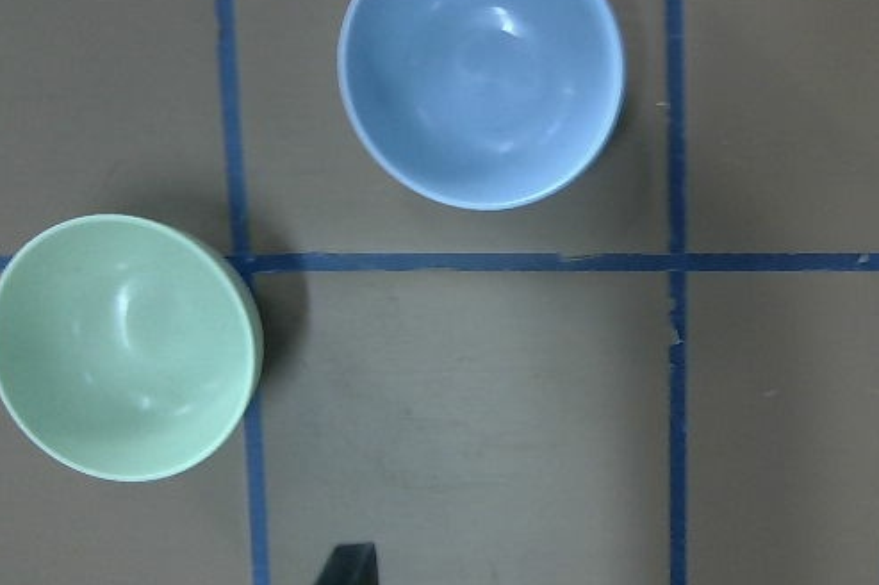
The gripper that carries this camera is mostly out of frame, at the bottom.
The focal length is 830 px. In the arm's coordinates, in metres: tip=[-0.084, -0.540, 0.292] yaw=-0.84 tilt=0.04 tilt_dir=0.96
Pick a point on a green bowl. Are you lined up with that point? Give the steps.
Green bowl: pixel (125, 334)
Going straight down, the gripper lands at: (593, 327)
Error right in the picture ≈ -0.261 m
Error up in the picture ≈ 0.003 m
Picture right, in the arm's axes = (cos(yaw), sin(yaw)) = (cos(-0.84), sin(-0.84)) = (0.667, -0.745)
Picture up, in the arm's axes = (-sin(yaw), cos(yaw)) = (0.745, 0.667)
Move = error right × picture right + error up × picture up = -0.261 × (0.667, -0.745) + 0.003 × (0.745, 0.667) = (-0.172, 0.196) m
New position = tip + move = (-0.084, -0.540) + (-0.172, 0.196) = (-0.256, -0.344) m
Length of the move = √((-0.172)² + 0.196²) = 0.261 m
Lined up (within 0.02 m)? 0.261 ≥ 0.02, so no
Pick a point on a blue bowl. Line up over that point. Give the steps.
Blue bowl: pixel (482, 49)
Going straight down, the gripper lands at: (593, 327)
Error right in the picture ≈ -0.056 m
Error up in the picture ≈ 0.151 m
Picture right, in the arm's axes = (cos(yaw), sin(yaw)) = (cos(-0.84), sin(-0.84)) = (0.667, -0.745)
Picture up, in the arm's axes = (-sin(yaw), cos(yaw)) = (0.745, 0.667)
Move = error right × picture right + error up × picture up = -0.056 × (0.667, -0.745) + 0.151 × (0.745, 0.667) = (0.075, 0.142) m
New position = tip + move = (-0.084, -0.540) + (0.075, 0.142) = (-0.009, -0.398) m
Length of the move = √(0.075² + 0.142²) = 0.161 m
Lined up before the move (within 0.02 m)? 0.161 ≥ 0.02, so no
